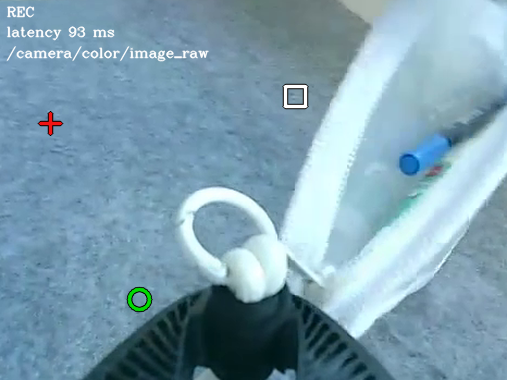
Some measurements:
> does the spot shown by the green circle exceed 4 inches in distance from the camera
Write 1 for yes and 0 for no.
1
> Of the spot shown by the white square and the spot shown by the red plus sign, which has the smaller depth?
spot shown by the red plus sign
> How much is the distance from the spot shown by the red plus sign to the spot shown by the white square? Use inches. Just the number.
8.2
